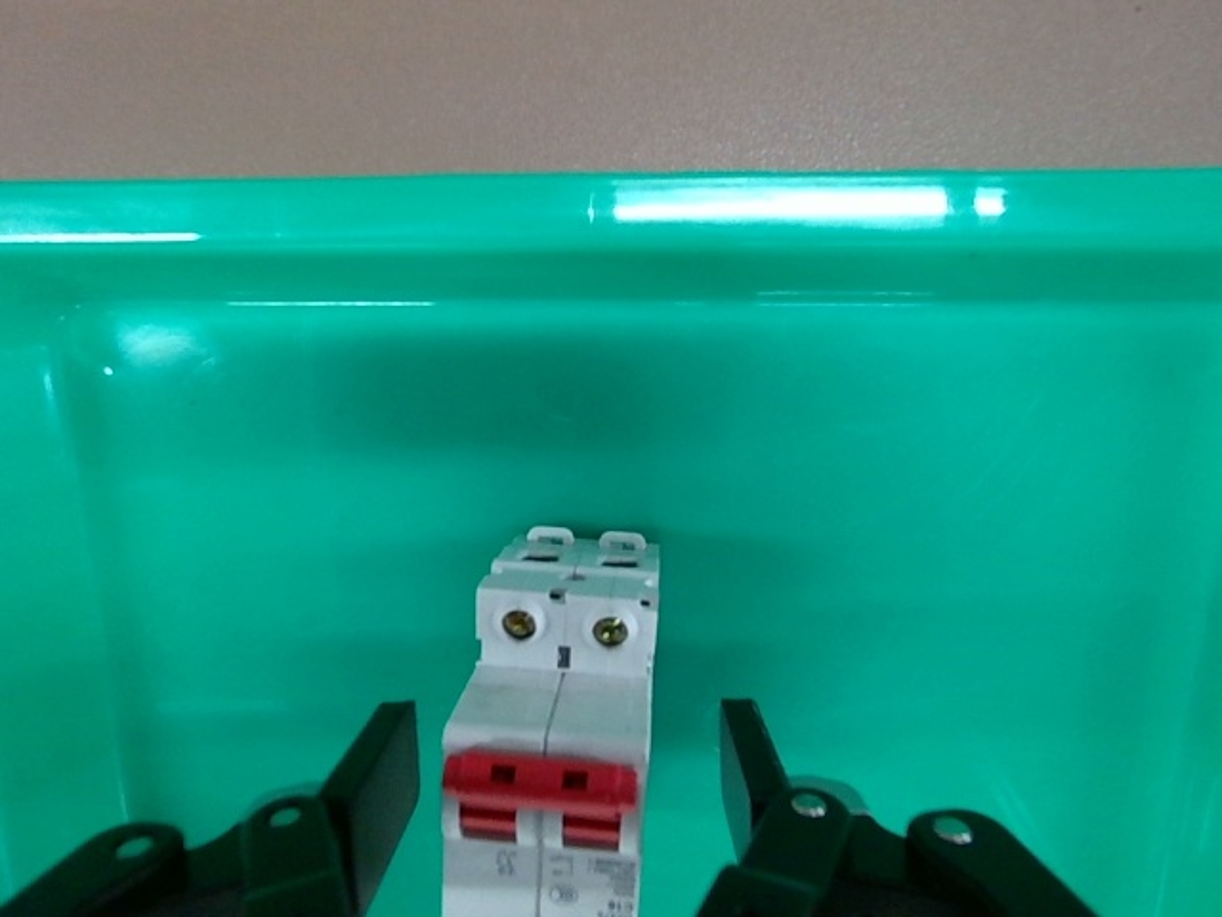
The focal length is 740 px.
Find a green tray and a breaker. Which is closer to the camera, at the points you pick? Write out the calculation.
Green tray: at (905, 411), depth: about 17.2 cm
Breaker: at (545, 744), depth: about 12.6 cm
Comparison: 12.6 < 17.2
Answer: breaker
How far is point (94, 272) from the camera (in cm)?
16.3
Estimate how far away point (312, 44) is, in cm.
16.4
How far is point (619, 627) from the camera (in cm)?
14.5
